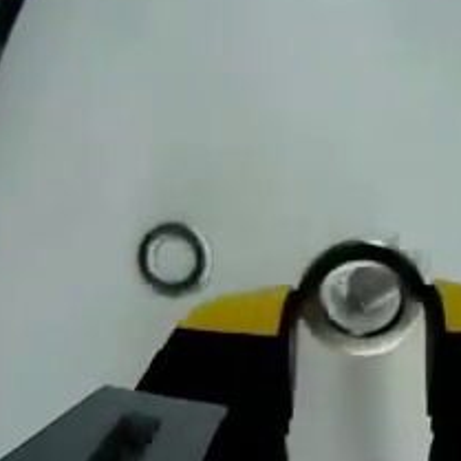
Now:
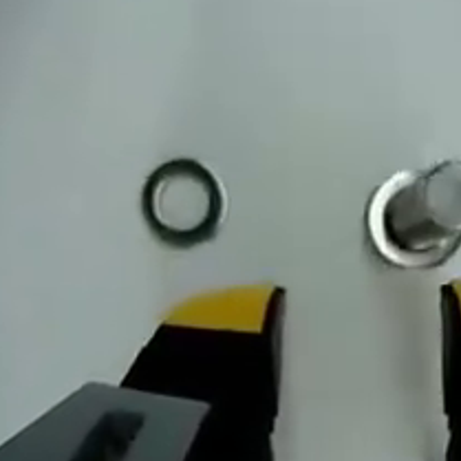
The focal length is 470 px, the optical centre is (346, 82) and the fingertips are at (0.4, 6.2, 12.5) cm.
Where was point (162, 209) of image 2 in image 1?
[154, 264]
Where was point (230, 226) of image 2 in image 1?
[213, 281]
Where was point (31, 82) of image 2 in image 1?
[40, 142]
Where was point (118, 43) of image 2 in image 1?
[120, 117]
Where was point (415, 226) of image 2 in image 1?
[367, 290]
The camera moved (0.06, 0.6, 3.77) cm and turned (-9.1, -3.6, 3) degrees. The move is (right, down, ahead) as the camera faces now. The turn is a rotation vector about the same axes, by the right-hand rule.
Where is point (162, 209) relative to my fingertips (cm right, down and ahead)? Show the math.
Same point in image 1: (154, 264)
Lens distortion: too large to triangulate
Estimated depth ≈ 17.3 cm
Right of the camera ≈ -7.4 cm
Down from the camera ≈ 5.1 cm
Offset = (right, down, depth) - fingertips = (-7.4, 5.1, 17.3) - (0.4, 6.2, 12.5) = (-7.8, -1.1, 4.8) cm
Between the fingers? no
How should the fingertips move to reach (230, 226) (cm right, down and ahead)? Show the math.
Same point in image 1: (213, 281)
Lens distortion: too large to triangulate
Estimated depth ≈ 17.2 cm
Right of the camera ≈ -4.5 cm
Down from the camera ≈ 5.6 cm
Offset = (right, down, depth) - fingertips = (-4.5, 5.6, 17.2) - (0.4, 6.2, 12.5) = (-4.9, -0.6, 4.7) cm
Between the fingers? no
